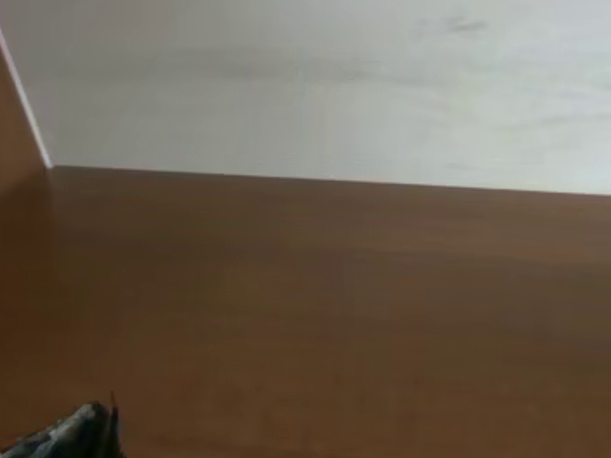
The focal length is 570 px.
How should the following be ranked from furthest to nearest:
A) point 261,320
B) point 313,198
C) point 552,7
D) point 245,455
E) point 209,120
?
point 209,120
point 313,198
point 552,7
point 261,320
point 245,455

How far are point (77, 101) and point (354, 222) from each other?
37.4 centimetres

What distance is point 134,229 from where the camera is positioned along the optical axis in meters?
0.595

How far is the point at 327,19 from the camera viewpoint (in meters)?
0.571

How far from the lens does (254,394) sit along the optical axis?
364 mm

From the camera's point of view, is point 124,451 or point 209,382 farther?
point 209,382

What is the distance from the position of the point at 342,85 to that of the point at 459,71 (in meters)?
0.122

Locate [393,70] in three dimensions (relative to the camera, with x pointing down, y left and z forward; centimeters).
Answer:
(-16.2, -9.1, 57.4)

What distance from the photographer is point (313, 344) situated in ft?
1.316

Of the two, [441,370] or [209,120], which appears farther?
[209,120]

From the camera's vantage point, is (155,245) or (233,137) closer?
(155,245)

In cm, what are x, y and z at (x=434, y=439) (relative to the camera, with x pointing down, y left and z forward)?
(12.0, -7.4, 31.0)

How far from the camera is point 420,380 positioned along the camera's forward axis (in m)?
0.355

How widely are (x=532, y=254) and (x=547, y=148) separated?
0.146 m

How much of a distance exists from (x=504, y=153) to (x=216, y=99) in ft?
1.055

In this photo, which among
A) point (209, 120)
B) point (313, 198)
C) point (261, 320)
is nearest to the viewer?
point (261, 320)

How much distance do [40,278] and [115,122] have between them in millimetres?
246

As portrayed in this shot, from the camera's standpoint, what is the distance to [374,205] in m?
0.591

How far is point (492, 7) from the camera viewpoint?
1.692 ft

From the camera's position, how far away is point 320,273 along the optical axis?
484 mm

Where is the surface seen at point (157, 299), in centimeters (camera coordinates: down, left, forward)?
(5.7, 11.7, 47.6)

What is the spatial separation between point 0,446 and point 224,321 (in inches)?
6.11

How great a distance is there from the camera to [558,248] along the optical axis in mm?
476
